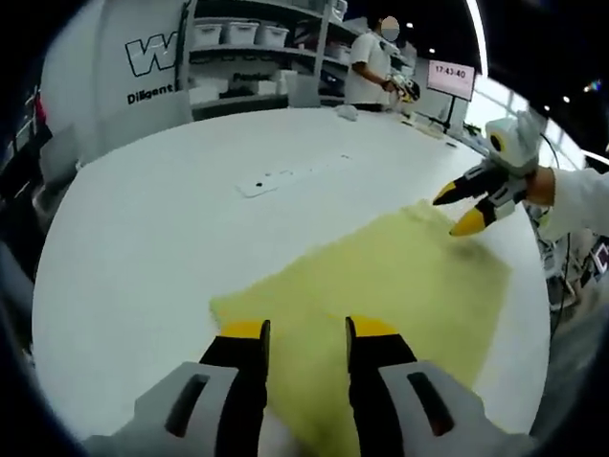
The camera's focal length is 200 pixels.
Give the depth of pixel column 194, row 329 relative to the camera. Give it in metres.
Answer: 0.139 metres.
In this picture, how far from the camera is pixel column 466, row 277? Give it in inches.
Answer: Estimated at 7.8 inches.
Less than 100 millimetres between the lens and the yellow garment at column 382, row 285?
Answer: no
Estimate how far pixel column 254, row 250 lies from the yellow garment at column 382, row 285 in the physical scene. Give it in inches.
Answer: The distance is about 5.5 inches.
